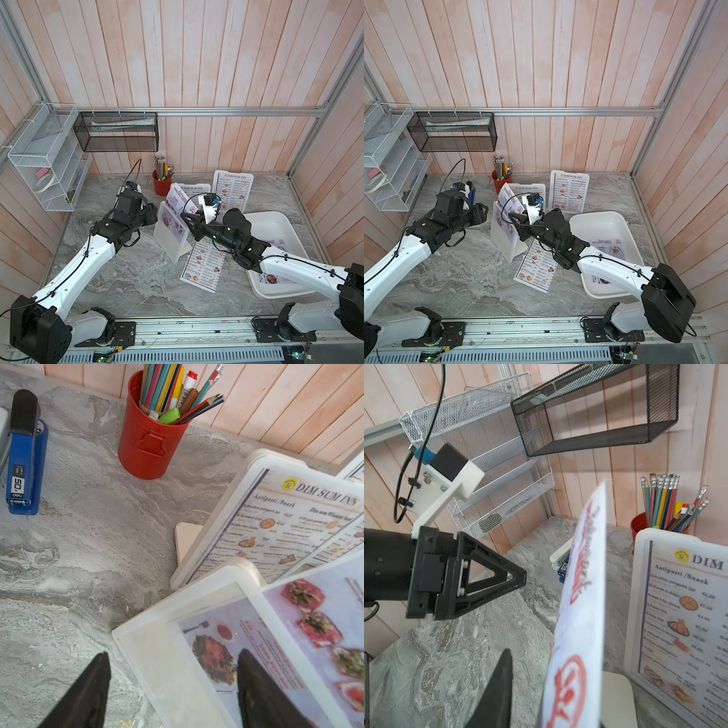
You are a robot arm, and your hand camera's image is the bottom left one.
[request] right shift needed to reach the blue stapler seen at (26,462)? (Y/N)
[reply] N
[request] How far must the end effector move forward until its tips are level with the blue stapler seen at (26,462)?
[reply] 221 mm
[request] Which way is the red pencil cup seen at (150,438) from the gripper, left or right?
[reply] left
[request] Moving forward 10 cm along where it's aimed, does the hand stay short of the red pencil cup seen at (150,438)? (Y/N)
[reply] Y
